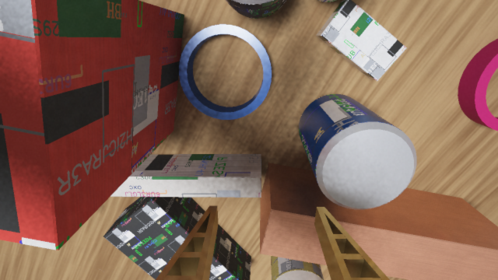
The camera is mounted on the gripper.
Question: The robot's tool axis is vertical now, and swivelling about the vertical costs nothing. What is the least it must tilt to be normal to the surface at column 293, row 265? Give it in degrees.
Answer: 90 deg

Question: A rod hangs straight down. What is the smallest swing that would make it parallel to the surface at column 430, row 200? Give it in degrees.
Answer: 0 deg

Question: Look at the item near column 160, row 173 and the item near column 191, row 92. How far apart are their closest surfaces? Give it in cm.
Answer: 5.0 cm

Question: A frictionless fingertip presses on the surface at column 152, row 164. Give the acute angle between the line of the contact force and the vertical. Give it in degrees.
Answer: 90 deg

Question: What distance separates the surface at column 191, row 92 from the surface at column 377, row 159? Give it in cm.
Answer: 18.1 cm

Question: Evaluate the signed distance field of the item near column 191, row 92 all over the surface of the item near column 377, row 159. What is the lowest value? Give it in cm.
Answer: 4.7 cm

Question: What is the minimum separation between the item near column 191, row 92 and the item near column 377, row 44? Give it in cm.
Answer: 5.1 cm

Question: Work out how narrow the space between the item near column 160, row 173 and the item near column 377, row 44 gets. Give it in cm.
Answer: 13.8 cm

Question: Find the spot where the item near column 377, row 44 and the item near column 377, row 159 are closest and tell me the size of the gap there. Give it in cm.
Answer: 2.6 cm

